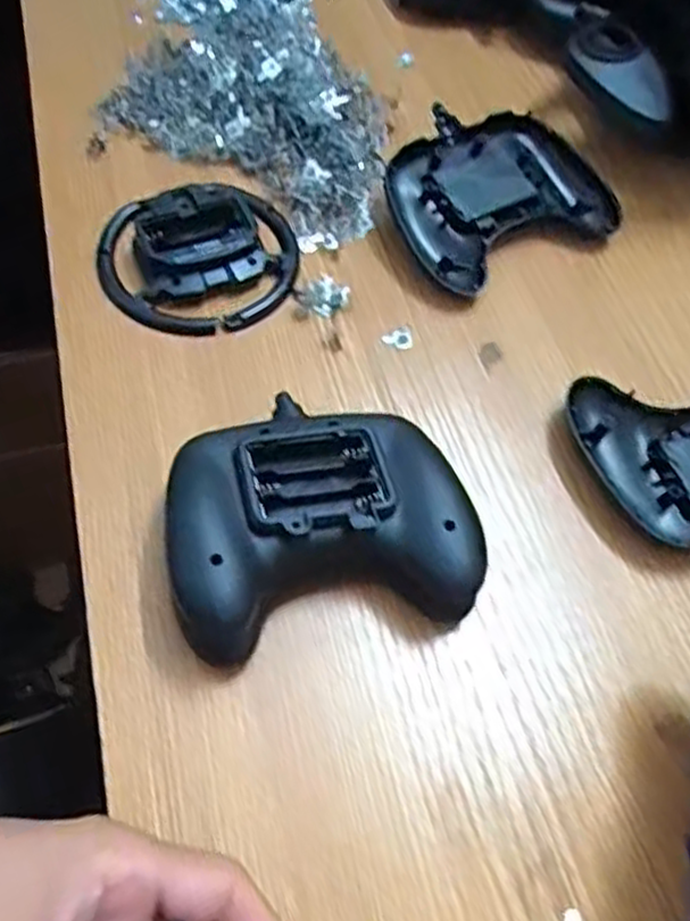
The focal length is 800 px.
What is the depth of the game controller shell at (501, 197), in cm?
43.4
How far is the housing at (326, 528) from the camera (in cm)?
33.0
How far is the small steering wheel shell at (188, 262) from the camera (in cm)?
40.9
